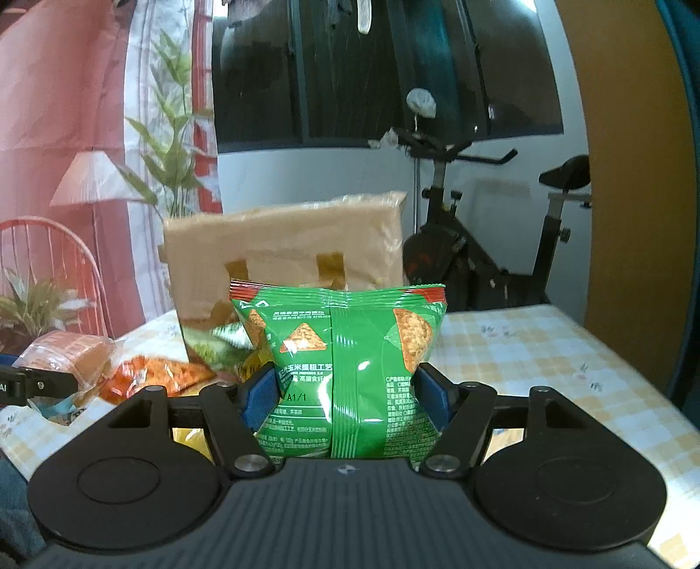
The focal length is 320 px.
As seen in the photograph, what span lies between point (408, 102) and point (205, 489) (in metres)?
1.995

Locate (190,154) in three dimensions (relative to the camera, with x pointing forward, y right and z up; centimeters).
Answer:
(82.9, -46.0, 40.0)

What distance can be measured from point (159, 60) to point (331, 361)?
998mm

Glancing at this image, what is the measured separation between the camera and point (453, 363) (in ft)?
1.325

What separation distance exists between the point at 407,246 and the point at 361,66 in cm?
114.0

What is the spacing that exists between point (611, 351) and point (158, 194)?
3.348 feet

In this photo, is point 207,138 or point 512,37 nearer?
point 207,138

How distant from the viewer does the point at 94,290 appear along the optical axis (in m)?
0.562

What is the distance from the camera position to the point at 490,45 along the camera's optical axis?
122.7 cm

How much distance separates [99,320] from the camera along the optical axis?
1.894 ft

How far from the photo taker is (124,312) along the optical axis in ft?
2.125

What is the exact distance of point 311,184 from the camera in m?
1.452

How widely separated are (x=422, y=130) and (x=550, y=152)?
2.742 ft

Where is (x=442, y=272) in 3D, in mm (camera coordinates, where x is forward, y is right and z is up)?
(1401, 424, 79)

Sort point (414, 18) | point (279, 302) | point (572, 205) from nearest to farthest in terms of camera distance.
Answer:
point (279, 302), point (572, 205), point (414, 18)

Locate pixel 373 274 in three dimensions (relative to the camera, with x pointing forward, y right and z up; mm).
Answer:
(330, 27, 16)

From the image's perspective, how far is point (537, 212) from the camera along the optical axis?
120.8cm

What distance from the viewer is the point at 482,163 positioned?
139.8cm

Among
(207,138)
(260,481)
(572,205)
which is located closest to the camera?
(260,481)

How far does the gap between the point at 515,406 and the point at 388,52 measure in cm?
221.9

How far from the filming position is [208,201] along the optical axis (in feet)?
3.046

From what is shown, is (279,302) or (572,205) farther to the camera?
(572,205)

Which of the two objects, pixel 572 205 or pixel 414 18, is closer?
pixel 572 205
